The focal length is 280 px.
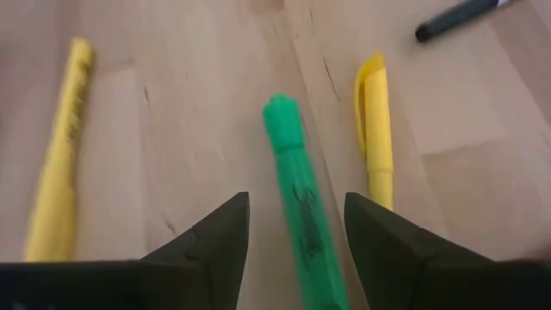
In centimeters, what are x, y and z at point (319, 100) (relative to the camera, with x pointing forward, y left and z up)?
(14.9, -2.5, 3.0)

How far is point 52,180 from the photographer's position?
0.14 meters

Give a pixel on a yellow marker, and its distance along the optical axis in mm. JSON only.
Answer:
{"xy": [377, 129], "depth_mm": 134}

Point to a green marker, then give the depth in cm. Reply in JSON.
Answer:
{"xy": [293, 180], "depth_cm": 12.2}

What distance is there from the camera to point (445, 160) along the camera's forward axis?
0.448 ft

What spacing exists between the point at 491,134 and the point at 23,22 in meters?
0.28

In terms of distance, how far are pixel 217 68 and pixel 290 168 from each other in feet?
0.25

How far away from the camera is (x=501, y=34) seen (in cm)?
15.4

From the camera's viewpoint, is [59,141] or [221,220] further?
[59,141]

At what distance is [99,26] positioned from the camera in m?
0.17

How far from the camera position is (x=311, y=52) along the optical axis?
0.516 ft

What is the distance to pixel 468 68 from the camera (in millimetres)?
150

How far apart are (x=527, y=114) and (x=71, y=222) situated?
23.5cm

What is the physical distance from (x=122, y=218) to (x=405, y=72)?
0.539 ft

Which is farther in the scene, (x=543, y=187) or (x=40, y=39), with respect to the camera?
(x=40, y=39)

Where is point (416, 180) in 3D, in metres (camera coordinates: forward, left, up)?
(0.135, -0.069, -0.011)

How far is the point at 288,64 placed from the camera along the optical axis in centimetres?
15.6

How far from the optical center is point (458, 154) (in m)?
0.14

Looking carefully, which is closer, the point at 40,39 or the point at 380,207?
the point at 380,207
